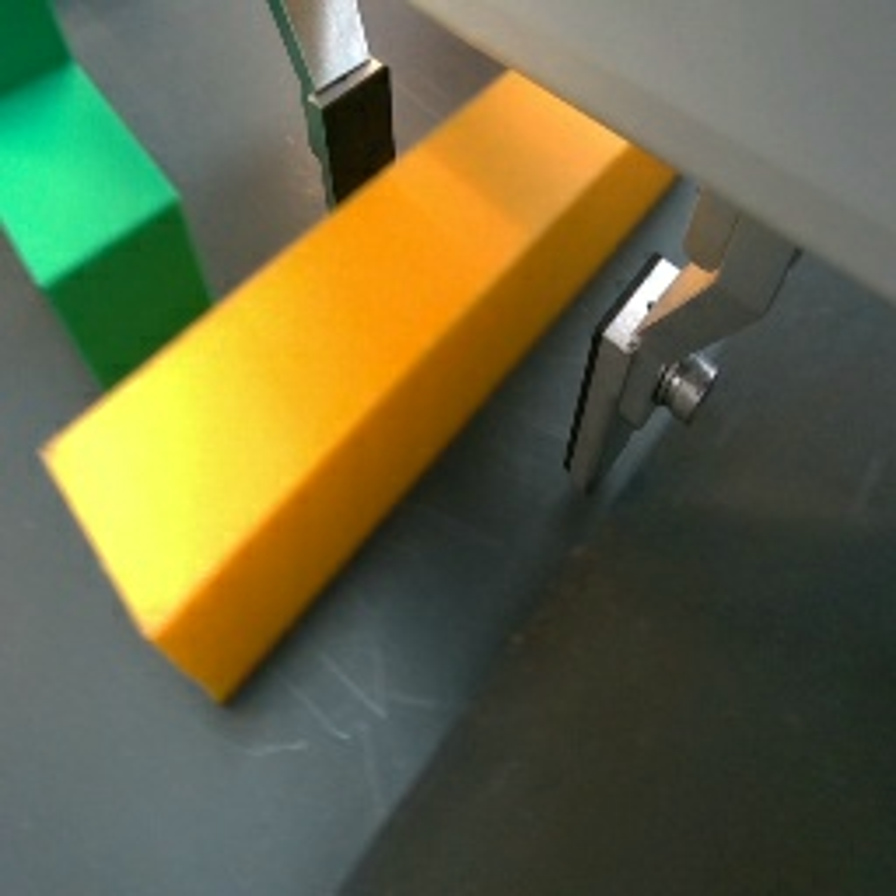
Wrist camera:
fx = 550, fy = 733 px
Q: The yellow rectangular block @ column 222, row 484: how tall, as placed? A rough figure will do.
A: 4 cm
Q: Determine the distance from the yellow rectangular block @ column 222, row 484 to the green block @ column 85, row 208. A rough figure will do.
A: 6 cm
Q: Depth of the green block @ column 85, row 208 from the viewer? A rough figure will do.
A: 11 cm
